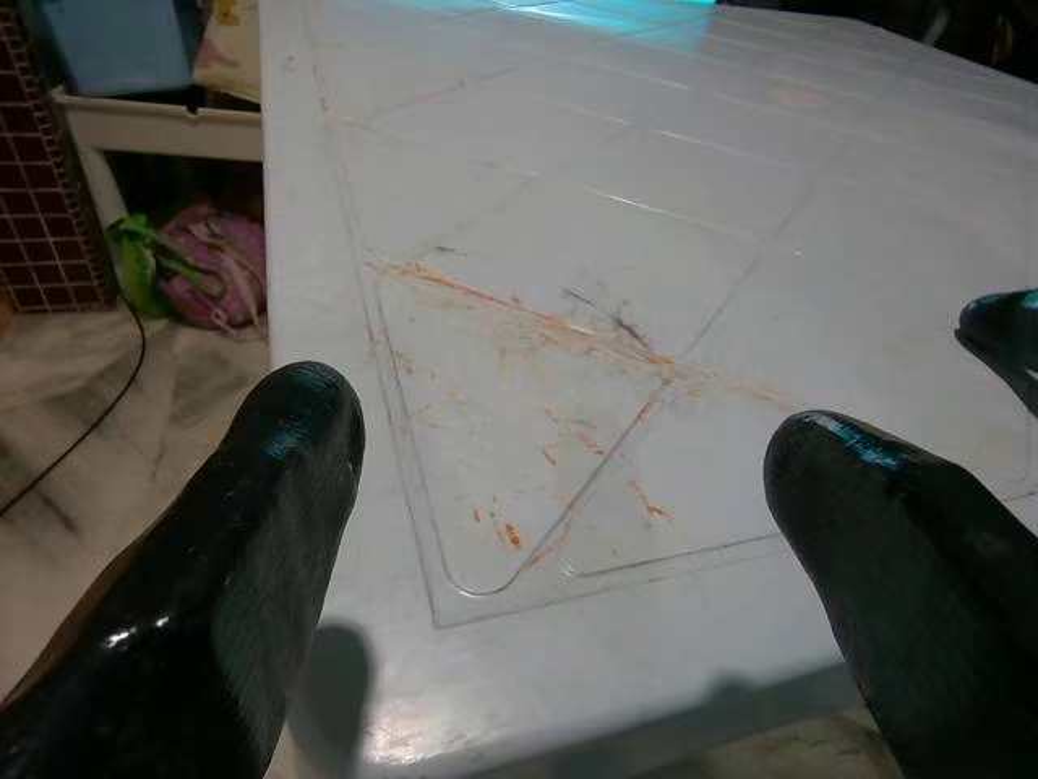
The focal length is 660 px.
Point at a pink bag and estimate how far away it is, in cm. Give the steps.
Location: (218, 292)
Edges: (213, 208), (213, 328)
Size in the image = 328 − 208 = 120 px
Real size ≈ 21.7 cm
Distance from the camera = focal length × real size / size in the image = 660 × 21.7 / 120 = 119.3 cm
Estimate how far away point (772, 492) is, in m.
0.11
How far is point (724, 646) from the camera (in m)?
0.15
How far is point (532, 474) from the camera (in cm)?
17.7
